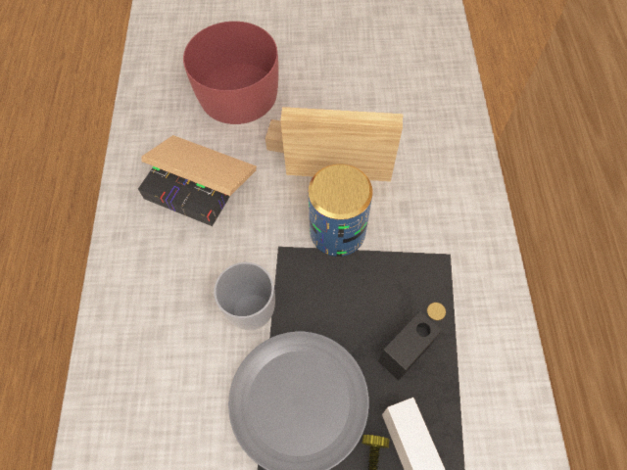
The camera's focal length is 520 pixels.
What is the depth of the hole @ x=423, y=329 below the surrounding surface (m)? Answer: Around 0.016 m.
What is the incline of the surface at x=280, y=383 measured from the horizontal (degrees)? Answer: Around 0°.
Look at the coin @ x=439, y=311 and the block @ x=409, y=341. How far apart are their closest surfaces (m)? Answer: Around 0.024 m.
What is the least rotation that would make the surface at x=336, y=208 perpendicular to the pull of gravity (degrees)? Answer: Around 0°.
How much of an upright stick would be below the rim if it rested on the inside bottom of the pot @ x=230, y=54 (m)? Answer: Around 0.077 m.
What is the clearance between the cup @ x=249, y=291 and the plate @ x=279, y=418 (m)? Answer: Around 0.016 m.
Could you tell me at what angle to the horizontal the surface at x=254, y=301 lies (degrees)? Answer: Around 0°.
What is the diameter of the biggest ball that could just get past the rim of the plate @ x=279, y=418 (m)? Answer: Around 0.155 m.
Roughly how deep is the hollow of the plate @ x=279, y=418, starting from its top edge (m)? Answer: Around 0.009 m.
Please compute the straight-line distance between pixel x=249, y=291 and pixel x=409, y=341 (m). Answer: Around 0.204 m.
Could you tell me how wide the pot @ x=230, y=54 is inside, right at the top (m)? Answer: Around 0.130 m.
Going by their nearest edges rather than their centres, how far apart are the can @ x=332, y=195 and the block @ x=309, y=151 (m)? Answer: Around 0.048 m.
